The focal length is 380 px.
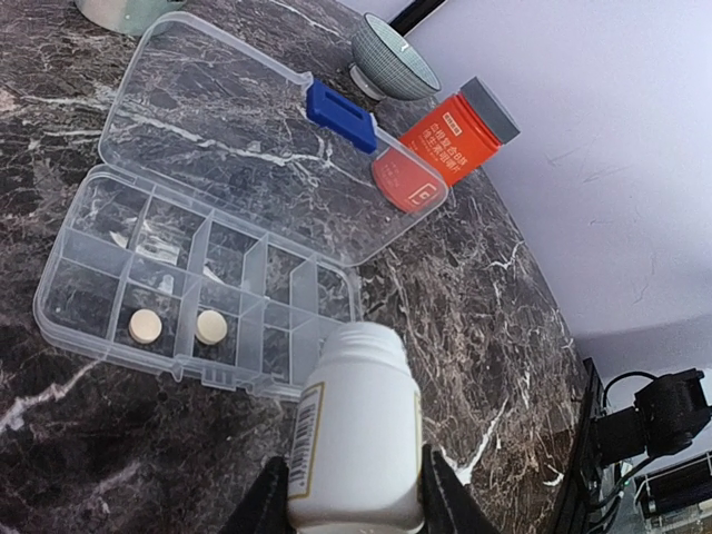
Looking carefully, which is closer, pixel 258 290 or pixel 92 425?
pixel 92 425

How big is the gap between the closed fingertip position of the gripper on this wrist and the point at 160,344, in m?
0.07

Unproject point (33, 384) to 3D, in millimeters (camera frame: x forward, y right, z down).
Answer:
(84, -94, 35)

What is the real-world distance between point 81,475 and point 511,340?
13.29 inches

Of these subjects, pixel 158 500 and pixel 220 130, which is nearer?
pixel 158 500

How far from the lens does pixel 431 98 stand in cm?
56.0

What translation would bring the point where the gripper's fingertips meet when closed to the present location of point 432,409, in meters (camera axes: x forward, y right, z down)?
(0.113, 0.047, 0.027)

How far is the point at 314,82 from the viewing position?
0.349 feet

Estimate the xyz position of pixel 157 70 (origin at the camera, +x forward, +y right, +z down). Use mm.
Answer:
(93, -56, -59)

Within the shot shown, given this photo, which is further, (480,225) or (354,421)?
(480,225)

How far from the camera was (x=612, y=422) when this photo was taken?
13.91 inches

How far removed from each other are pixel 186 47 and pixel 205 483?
120 mm

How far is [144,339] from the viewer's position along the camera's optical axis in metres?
0.11

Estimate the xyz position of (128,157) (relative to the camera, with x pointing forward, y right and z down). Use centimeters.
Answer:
(11.7, -7.8, -3.9)

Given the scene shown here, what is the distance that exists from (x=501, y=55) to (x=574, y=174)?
24.5 cm

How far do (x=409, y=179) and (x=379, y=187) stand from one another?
0.01 m

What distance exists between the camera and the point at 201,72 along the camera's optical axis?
0.10 m

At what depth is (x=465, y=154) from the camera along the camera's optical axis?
0.24 meters

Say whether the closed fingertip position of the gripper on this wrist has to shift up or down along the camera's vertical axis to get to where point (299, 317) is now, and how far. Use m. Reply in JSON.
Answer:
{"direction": "up", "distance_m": 0.035}

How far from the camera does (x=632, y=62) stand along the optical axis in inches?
17.01

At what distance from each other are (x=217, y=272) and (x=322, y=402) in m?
0.09

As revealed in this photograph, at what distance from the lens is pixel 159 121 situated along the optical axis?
0.11 meters

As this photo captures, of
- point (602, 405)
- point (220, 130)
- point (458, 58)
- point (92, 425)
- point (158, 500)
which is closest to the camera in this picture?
point (158, 500)

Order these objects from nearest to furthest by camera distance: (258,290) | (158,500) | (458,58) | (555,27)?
(158,500), (258,290), (555,27), (458,58)

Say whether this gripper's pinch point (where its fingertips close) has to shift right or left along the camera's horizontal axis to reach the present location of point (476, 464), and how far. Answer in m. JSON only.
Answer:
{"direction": "right", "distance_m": 0.079}

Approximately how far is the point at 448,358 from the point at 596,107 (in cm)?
52.6

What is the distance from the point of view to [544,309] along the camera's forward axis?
1.490 feet
